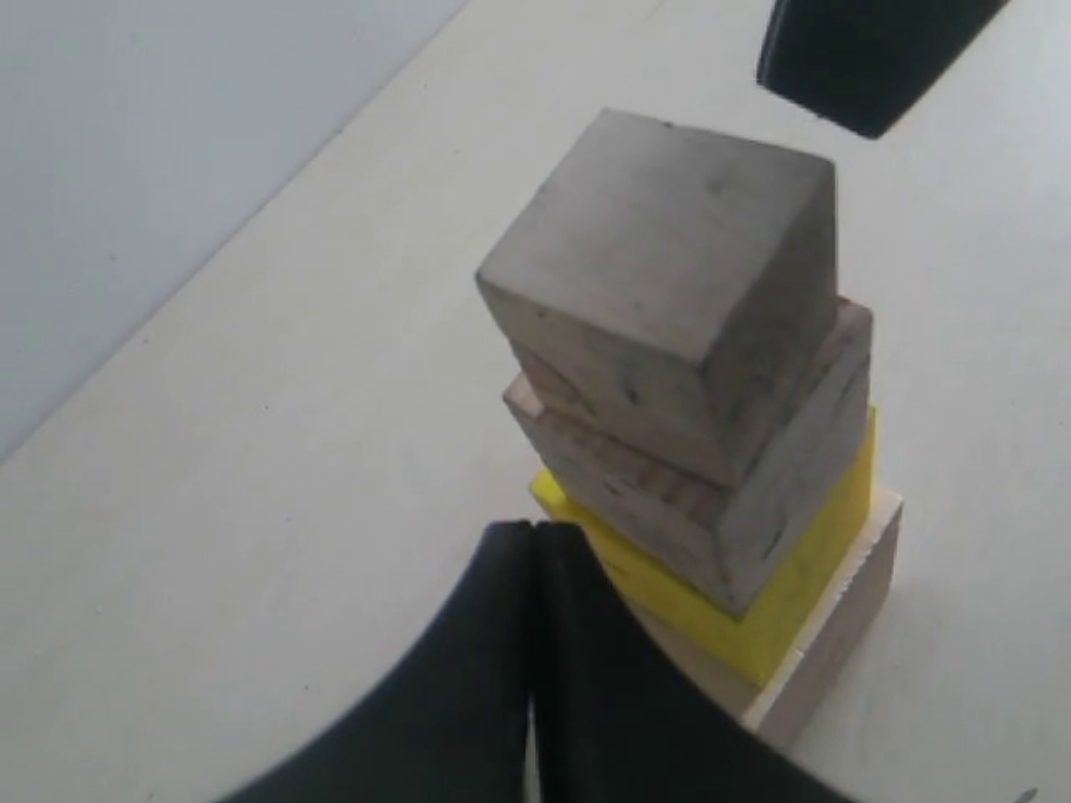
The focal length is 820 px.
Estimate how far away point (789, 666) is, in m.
0.218
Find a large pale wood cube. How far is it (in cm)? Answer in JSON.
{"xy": [660, 288], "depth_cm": 11.1}
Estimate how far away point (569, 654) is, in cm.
8.1
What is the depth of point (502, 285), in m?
0.119
